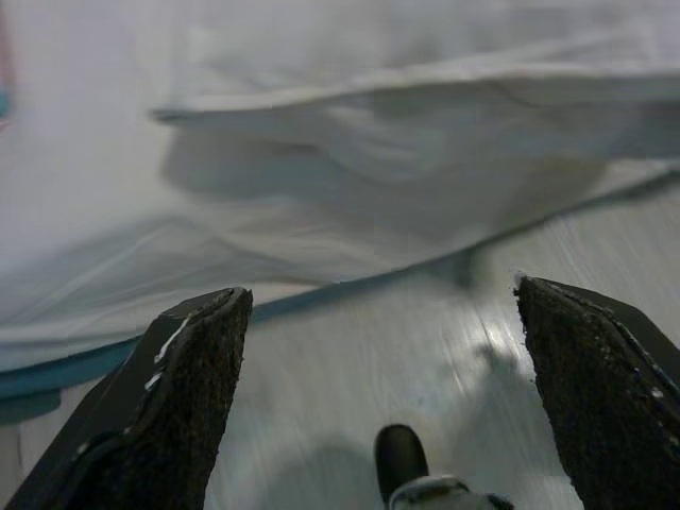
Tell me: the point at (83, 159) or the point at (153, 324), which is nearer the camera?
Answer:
The point at (153, 324).
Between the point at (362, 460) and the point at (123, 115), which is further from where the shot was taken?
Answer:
The point at (362, 460).
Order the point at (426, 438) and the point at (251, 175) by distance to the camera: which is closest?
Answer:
The point at (251, 175).
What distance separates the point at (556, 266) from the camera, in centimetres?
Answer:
Approximately 62.5 cm.
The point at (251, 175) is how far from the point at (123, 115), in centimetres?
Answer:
Approximately 8.5 cm.
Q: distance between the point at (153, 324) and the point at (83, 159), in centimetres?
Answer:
Approximately 21.9 cm.
